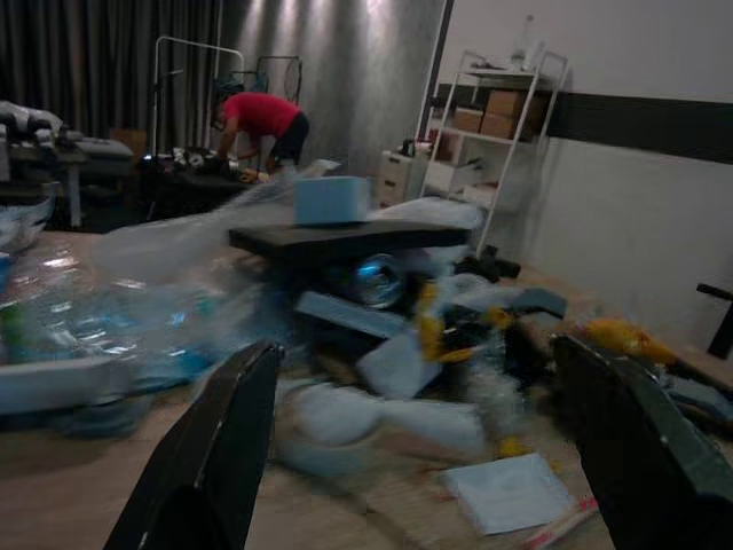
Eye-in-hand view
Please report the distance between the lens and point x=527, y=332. About 428 mm
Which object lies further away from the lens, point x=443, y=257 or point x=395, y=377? Point x=443, y=257
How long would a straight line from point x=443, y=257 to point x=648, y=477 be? About 466 mm
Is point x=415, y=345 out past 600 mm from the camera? No
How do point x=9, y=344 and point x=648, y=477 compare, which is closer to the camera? Point x=648, y=477
